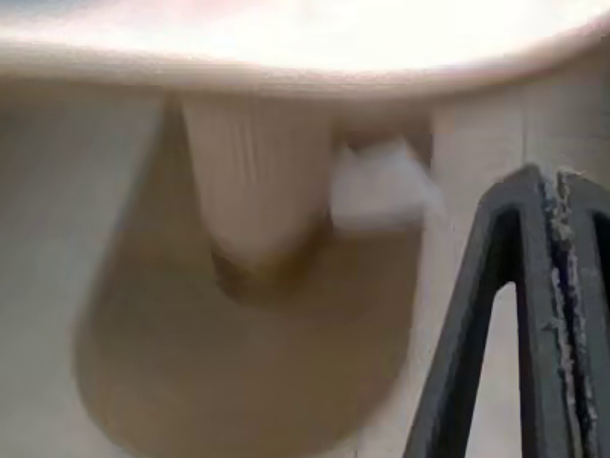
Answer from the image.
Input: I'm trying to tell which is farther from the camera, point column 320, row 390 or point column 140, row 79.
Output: point column 320, row 390
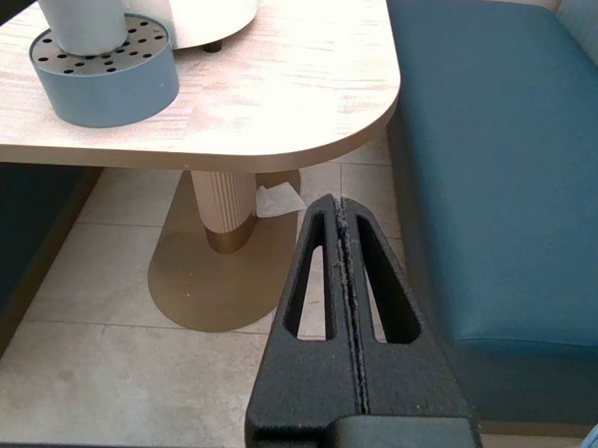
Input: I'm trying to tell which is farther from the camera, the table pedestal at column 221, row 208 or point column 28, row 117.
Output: the table pedestal at column 221, row 208
